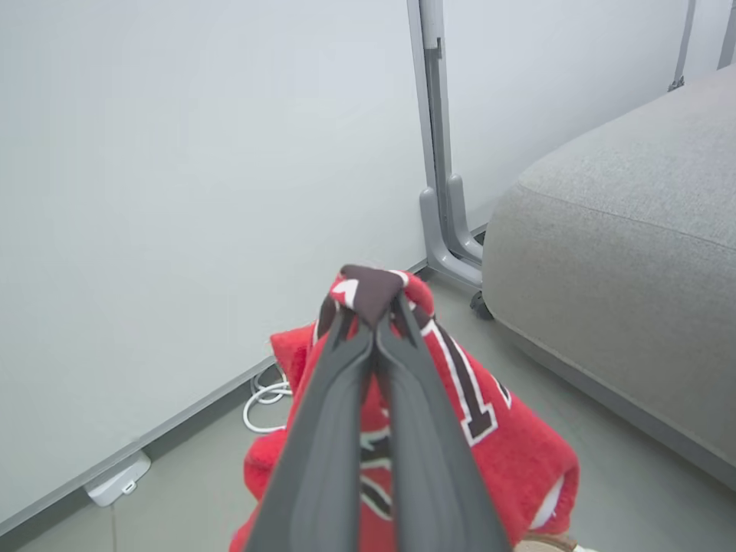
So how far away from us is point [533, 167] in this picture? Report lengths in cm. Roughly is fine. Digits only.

53

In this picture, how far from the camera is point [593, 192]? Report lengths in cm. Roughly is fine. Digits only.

42

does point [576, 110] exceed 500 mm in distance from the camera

yes

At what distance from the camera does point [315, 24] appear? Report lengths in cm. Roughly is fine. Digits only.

52

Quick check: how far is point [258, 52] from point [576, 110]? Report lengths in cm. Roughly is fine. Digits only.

86

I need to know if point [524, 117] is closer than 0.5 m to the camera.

no

